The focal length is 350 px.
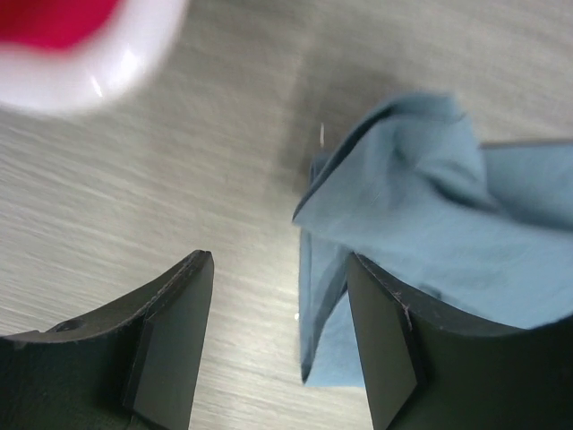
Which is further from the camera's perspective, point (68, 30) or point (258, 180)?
point (258, 180)

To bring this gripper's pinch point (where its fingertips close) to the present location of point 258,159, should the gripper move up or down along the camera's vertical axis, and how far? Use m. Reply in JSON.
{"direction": "up", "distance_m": 0.051}

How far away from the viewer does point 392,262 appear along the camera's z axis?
0.213 m

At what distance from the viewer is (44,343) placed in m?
0.045

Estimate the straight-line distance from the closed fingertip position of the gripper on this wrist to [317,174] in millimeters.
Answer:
69

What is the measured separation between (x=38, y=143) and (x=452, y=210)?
0.238 metres

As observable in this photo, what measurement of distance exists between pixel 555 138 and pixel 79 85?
0.743 feet

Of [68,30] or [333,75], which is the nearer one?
[68,30]

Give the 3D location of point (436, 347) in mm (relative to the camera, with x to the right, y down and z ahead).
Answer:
(28, 24, 64)

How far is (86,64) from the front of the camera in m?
0.087

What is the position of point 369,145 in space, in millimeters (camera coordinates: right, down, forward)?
(43, -38, 186)

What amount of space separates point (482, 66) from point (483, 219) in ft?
0.270

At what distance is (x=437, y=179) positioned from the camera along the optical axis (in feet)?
0.639

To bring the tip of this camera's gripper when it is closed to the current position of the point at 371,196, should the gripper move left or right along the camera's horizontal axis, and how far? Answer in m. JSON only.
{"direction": "right", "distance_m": 0.050}

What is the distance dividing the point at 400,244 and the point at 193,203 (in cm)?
12.4

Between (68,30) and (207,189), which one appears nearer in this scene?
(68,30)

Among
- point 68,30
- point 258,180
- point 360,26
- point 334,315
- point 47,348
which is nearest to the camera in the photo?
point 47,348

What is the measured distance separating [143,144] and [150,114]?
1.8 cm

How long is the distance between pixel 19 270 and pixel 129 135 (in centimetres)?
12.2

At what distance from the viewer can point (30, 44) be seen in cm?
8.6

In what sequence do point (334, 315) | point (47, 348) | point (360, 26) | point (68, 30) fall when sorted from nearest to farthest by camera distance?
point (47, 348), point (68, 30), point (360, 26), point (334, 315)

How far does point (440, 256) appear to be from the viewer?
209mm

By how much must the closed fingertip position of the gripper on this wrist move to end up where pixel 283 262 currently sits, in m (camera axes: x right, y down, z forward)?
(0.001, 0.011, 0.072)

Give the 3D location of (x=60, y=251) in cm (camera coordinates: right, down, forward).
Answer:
(-14.4, 2.2, 22.1)

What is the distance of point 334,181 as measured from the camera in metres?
0.195

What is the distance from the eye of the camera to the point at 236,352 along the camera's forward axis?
0.245 meters

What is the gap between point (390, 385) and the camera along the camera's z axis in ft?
0.298
